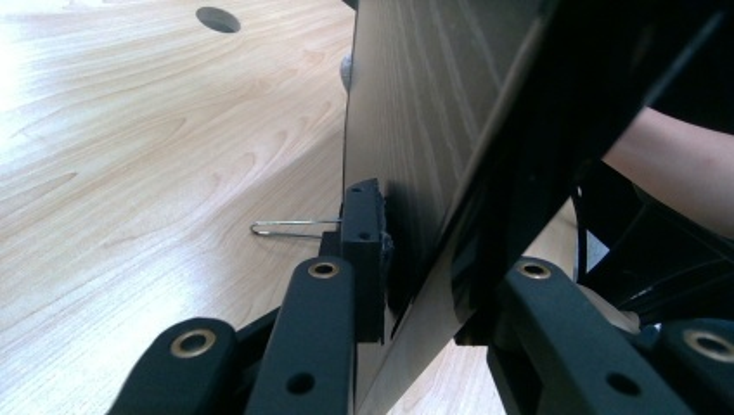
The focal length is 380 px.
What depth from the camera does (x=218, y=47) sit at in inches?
15.96

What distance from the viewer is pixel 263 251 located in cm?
28.6

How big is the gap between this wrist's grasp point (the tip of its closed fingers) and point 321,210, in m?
0.23

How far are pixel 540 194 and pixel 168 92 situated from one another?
1.193ft

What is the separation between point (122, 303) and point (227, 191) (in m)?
0.11

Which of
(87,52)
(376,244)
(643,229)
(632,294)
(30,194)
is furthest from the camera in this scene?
(632,294)

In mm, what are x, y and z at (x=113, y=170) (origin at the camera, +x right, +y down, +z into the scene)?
(-185, -27, 272)

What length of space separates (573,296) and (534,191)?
1.12 inches

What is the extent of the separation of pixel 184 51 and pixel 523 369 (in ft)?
1.38

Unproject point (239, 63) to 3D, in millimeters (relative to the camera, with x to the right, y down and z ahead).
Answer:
(-138, -156, 405)

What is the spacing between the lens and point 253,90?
0.39 metres

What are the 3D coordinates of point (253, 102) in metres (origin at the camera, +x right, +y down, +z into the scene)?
(-0.114, -0.105, 0.376)

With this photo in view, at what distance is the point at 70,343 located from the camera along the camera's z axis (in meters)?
0.20

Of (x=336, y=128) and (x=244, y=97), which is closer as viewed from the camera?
(x=244, y=97)

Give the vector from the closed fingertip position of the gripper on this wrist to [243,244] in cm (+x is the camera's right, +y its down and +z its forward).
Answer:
(-10.3, 2.6, 17.1)

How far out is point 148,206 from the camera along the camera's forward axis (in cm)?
26.7

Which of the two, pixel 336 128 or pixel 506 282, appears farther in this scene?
pixel 336 128

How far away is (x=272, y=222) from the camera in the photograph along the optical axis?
0.30 m

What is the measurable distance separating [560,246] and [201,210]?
1.350 ft

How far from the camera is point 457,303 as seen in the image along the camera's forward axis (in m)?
0.07

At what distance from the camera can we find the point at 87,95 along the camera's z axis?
0.30 m

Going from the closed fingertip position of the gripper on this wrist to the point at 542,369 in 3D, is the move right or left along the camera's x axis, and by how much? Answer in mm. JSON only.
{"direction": "right", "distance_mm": 18}

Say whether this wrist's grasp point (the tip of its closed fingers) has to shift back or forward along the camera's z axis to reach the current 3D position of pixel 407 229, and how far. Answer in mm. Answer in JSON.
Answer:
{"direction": "back", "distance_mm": 25}

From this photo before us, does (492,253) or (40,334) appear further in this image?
(40,334)

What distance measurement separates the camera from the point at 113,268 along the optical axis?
234 mm

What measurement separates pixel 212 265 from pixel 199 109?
0.16 m

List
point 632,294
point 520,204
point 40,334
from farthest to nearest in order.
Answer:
point 632,294 → point 40,334 → point 520,204
